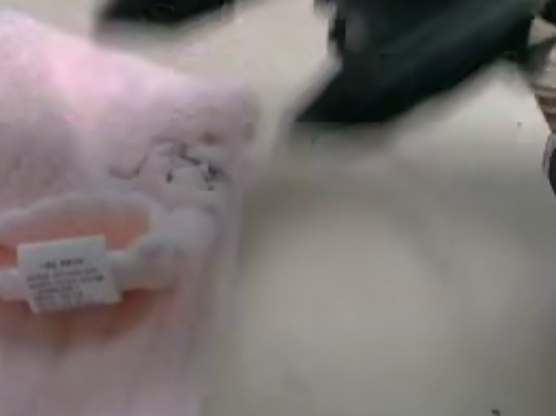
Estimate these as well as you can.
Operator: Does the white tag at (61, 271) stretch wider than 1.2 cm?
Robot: Yes.
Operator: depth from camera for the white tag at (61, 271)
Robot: ~24.2 cm.
